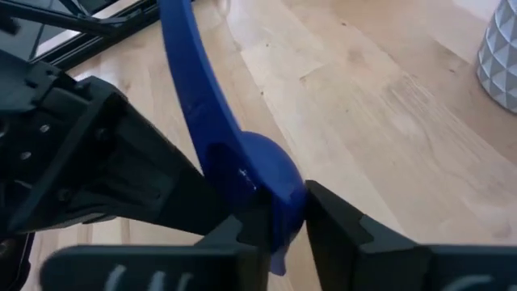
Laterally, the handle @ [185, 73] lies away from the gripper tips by 3.7 cm left.
